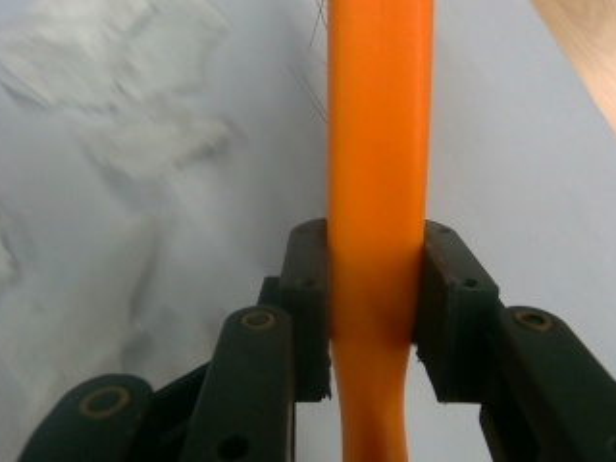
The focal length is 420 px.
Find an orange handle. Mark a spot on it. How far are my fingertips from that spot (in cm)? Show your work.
Where the fingertips would meet: pixel (365, 254), depth ≈ 11.2 cm
Orange handle: pixel (380, 39), depth ≈ 8.1 cm
Ahead = object depth - fingertip depth = 8.1 - 11.2 = -3.1 cm
Right of the fingertips ≈ 0.0 cm
Down from the fingertips ≈ -4.3 cm
Total distance = sqrt(ahead^2 + right^2 + down^2) = sqrt((-3.1)^2 + 0.0^2 + (-4.3)^2) = 5.3 cm
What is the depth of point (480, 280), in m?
0.077
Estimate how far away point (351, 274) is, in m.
0.091
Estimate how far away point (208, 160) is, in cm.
16.4
